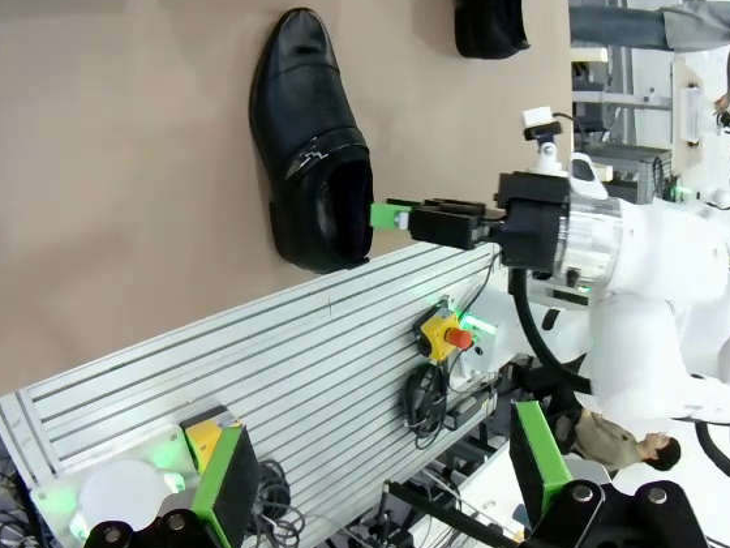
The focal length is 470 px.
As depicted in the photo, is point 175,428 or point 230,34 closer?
point 230,34

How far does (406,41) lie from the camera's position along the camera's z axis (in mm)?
571

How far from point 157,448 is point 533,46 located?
92.8 centimetres

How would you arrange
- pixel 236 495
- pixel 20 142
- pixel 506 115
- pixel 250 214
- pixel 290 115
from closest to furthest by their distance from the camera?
pixel 236 495, pixel 20 142, pixel 290 115, pixel 250 214, pixel 506 115

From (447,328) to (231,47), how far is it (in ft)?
2.156

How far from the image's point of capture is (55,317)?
1.159ft

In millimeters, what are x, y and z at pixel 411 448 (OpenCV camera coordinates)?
(103, 389, 1009)

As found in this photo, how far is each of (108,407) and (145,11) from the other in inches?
18.30

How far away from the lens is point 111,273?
0.386 metres

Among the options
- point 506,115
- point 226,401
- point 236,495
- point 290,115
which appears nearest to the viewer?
point 236,495

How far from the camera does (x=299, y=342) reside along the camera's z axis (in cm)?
73.7

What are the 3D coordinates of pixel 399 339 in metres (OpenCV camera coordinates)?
(0.067, 0.127, 0.906)

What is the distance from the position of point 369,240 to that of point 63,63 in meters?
0.336

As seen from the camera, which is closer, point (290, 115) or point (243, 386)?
point (290, 115)

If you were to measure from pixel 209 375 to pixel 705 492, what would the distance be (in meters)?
3.445

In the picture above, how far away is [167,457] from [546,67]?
958 millimetres

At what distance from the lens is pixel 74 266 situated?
359 mm

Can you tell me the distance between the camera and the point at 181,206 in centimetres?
42.1

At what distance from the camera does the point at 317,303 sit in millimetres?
746

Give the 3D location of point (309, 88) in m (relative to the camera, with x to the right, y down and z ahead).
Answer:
(-0.054, -0.181, 0.437)

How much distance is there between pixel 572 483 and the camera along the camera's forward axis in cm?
10.4

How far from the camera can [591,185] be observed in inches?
16.30

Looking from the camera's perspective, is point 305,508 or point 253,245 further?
point 305,508
